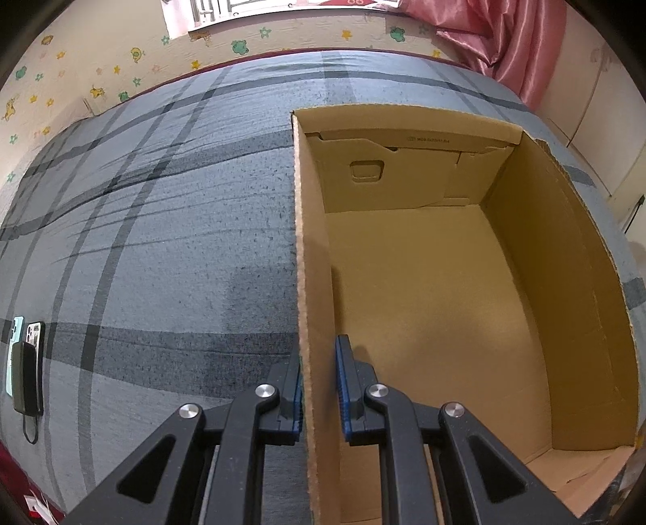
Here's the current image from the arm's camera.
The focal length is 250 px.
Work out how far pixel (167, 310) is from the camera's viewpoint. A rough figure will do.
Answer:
Its depth is about 204 mm.
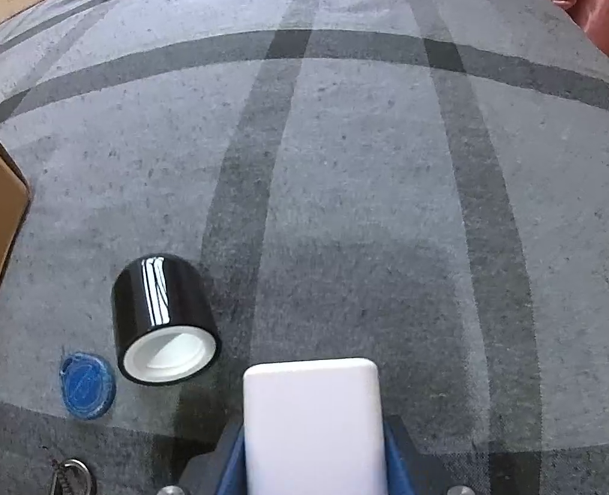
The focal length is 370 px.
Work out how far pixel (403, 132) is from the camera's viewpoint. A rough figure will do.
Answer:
Its depth is about 192 mm.
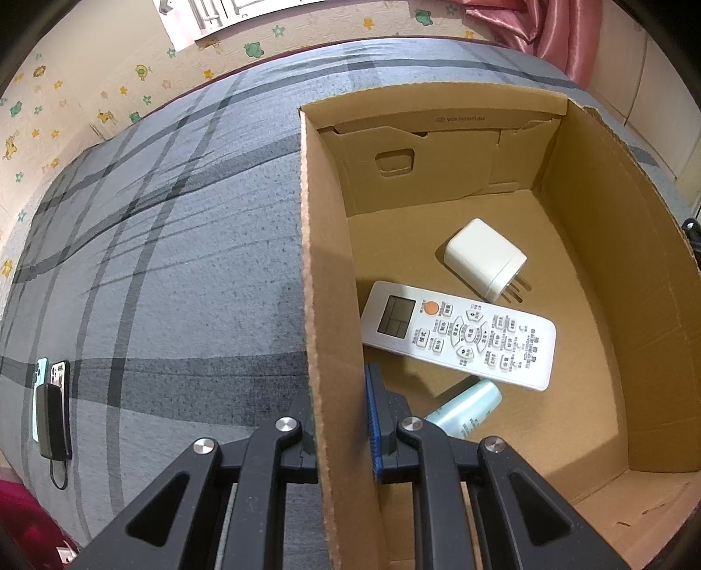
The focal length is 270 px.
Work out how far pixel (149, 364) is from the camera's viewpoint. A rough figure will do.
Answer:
Its depth is about 205 mm.
